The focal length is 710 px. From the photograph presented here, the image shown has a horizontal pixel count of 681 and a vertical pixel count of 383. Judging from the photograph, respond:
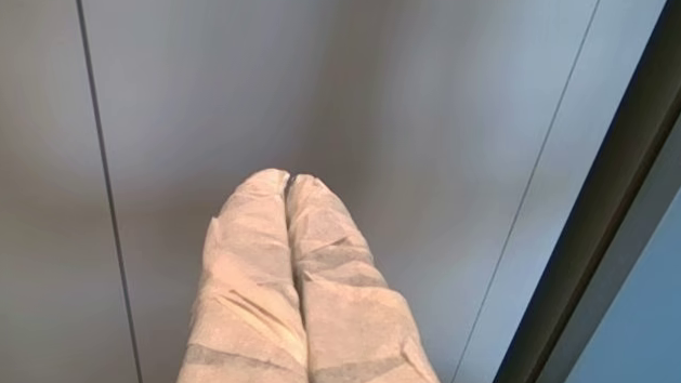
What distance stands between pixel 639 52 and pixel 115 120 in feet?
1.65

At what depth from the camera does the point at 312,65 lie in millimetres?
654

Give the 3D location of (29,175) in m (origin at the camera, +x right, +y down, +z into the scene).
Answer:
(-0.299, -0.017, 0.647)

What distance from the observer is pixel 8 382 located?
33.03 inches

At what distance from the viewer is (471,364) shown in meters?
1.06

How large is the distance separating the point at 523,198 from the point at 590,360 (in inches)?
10.28

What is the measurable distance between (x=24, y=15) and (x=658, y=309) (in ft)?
2.54

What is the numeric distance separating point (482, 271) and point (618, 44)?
12.22 inches

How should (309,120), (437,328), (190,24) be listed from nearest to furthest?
(190,24) < (309,120) < (437,328)

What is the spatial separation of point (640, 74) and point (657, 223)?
0.504ft

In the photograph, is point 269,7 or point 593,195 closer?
point 269,7

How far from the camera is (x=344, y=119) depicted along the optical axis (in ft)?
2.31

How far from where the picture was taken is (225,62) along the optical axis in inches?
24.71

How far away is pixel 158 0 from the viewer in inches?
22.55

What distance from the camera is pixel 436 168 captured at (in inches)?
30.82

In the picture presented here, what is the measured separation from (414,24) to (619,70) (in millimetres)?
231

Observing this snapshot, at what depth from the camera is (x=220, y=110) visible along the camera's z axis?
2.165ft

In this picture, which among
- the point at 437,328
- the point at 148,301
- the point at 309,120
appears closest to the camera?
the point at 309,120

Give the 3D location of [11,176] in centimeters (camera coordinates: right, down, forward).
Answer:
(-31.5, -1.6, 64.1)

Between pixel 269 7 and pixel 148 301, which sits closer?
pixel 269 7

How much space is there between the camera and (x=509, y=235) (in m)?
0.89

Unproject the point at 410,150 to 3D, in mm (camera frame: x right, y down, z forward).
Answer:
(65, -42, 756)

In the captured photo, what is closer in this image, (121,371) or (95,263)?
(95,263)
